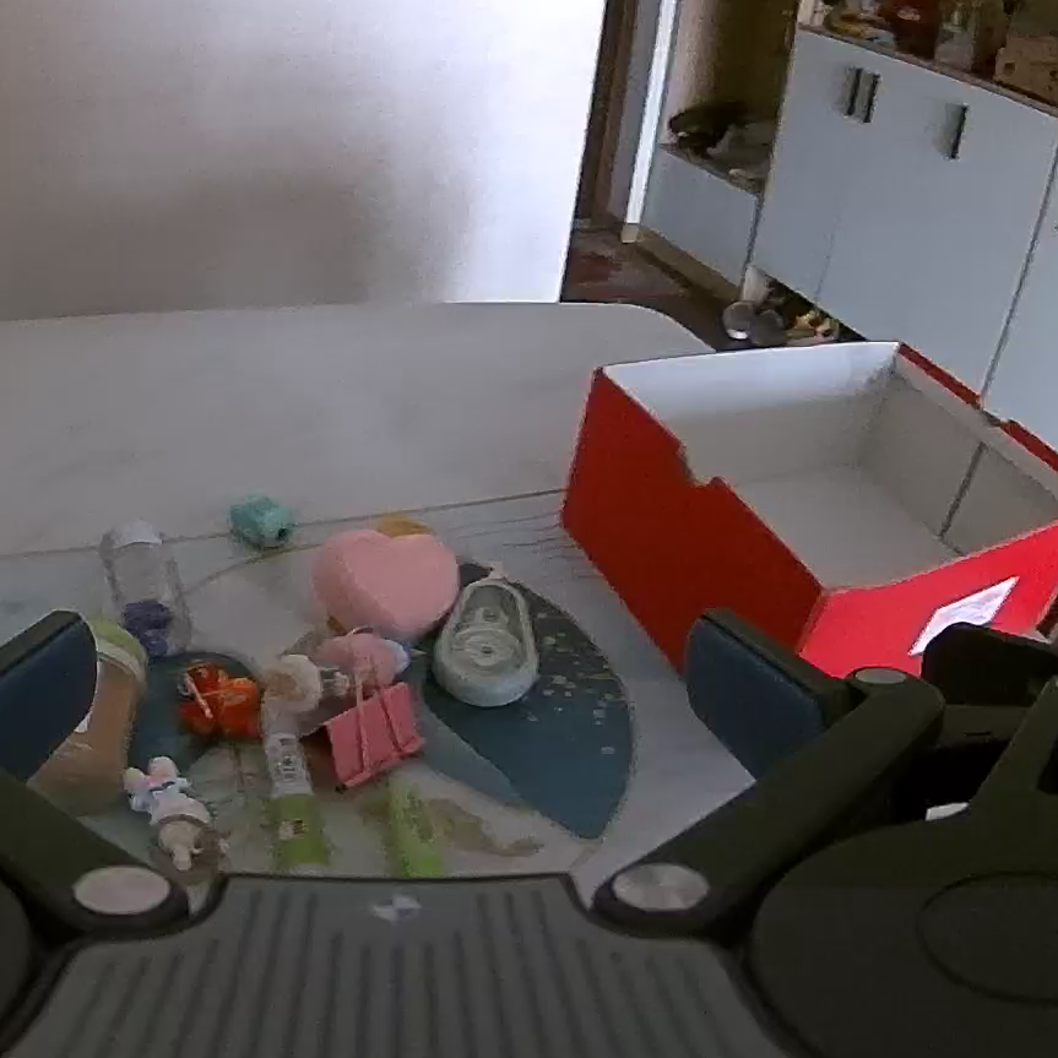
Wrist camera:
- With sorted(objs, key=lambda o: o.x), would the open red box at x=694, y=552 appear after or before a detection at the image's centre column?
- after
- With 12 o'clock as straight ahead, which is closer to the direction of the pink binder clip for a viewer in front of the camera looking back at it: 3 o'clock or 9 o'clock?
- 3 o'clock
